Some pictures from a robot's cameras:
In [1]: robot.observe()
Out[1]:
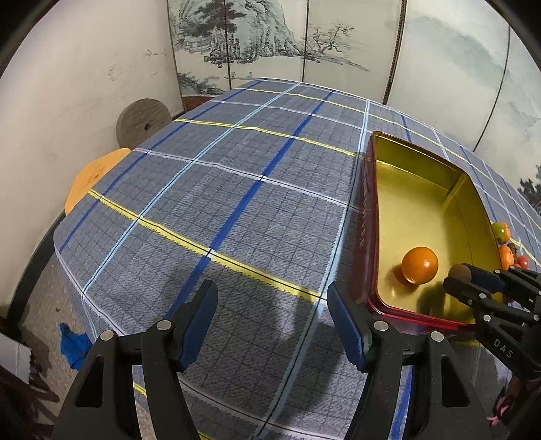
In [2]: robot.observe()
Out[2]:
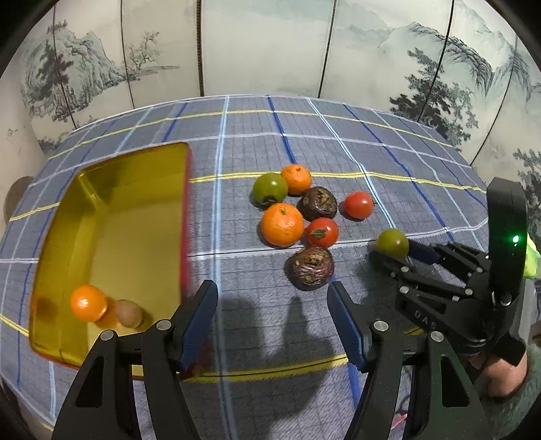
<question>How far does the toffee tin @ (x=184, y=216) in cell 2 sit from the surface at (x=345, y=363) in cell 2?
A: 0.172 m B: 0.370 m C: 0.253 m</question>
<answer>A</answer>
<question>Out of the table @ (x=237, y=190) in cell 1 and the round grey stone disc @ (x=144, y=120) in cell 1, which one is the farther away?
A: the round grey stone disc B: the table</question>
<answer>A</answer>
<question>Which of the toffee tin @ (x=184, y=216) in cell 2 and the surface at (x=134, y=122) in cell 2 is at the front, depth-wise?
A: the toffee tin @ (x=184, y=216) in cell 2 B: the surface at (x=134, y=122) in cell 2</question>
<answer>A</answer>
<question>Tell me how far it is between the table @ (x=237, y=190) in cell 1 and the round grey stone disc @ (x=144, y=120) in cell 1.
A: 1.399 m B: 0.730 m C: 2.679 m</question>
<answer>A</answer>
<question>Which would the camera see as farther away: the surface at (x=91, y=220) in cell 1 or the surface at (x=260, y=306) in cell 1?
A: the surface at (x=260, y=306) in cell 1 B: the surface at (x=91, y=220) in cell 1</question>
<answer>B</answer>
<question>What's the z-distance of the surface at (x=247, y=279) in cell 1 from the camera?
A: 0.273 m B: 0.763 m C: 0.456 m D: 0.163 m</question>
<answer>D</answer>
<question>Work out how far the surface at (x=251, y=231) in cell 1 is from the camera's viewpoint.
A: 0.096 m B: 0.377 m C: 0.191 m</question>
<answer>C</answer>
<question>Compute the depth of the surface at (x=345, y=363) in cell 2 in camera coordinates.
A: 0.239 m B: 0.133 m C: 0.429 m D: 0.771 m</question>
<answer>B</answer>
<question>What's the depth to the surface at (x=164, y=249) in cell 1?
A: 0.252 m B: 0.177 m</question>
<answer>B</answer>
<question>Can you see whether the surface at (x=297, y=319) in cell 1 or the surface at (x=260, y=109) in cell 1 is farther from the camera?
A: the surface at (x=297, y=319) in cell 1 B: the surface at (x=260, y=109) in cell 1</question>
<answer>B</answer>
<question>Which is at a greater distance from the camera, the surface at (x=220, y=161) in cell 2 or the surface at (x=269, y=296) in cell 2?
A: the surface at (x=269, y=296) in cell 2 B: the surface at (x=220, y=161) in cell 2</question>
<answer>B</answer>
